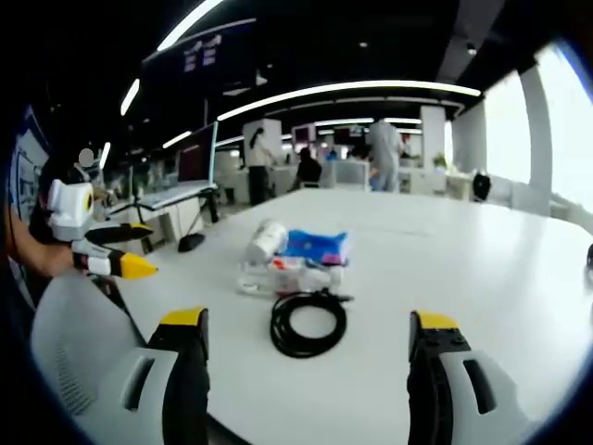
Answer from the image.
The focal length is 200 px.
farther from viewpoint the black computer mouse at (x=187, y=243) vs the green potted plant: the green potted plant
